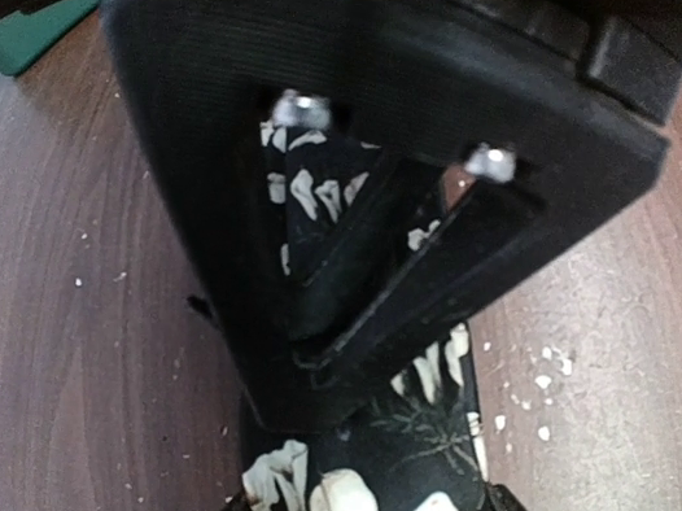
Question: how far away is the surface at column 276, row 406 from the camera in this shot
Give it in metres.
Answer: 0.075

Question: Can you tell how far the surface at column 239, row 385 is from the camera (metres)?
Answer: 0.130

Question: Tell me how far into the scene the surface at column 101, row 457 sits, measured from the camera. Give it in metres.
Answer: 0.131

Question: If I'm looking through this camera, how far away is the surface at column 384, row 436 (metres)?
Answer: 0.081

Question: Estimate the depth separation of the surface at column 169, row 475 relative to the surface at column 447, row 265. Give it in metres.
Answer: 0.062

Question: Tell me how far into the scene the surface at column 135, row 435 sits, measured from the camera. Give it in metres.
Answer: 0.131

